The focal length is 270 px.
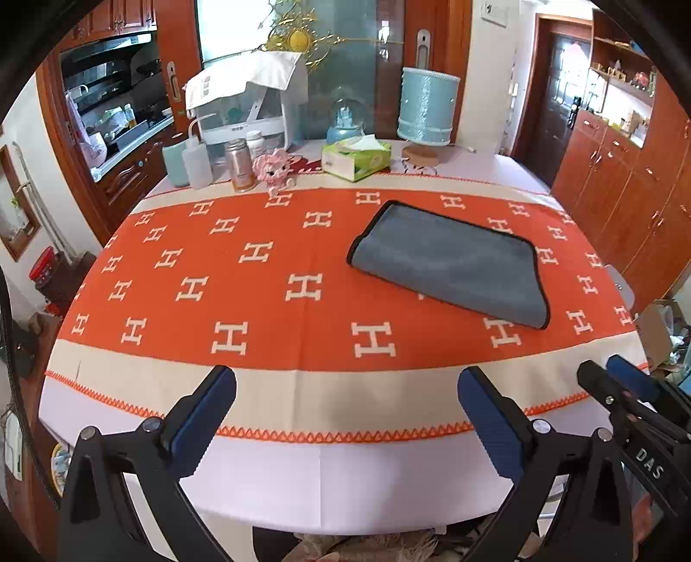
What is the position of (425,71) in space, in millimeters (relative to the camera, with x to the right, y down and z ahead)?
(177, -482, 408)

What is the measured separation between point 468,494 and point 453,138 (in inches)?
35.28

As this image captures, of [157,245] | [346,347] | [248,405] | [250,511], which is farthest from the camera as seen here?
[157,245]

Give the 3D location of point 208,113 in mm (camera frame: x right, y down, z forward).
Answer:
(-360, -478, 520)

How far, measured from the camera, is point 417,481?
8.01 inches

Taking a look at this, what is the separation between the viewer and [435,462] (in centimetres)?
21.4

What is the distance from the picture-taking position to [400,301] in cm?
33.6

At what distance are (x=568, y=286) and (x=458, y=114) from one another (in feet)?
2.012

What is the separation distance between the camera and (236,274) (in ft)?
1.210

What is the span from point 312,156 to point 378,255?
1.461ft

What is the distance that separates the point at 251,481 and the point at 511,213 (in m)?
0.642

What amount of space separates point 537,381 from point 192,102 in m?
0.881

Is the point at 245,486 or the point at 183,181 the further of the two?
the point at 183,181

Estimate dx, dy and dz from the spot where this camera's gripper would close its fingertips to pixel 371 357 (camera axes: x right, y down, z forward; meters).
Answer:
(0.031, 0.037, 0.159)

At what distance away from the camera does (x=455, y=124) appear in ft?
2.163

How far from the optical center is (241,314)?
32.6 cm

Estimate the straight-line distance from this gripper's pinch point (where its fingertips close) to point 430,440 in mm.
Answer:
174

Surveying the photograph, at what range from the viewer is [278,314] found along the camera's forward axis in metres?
0.325

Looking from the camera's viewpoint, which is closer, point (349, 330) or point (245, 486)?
point (245, 486)

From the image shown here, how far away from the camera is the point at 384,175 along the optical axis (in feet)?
1.809

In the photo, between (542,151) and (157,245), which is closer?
(157,245)

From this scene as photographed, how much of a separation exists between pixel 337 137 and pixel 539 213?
0.536m

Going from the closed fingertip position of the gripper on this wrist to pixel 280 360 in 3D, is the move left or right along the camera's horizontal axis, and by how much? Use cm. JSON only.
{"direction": "left", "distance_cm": 7.0}

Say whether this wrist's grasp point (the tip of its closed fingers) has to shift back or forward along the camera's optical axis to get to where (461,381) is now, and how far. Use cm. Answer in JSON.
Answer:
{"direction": "back", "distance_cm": 2.3}

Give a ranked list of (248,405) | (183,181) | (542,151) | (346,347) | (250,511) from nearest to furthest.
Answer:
(250,511), (248,405), (346,347), (183,181), (542,151)

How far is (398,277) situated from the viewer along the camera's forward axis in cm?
33.5

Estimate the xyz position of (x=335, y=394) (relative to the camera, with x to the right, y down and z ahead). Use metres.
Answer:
(-0.009, 0.106, 0.263)
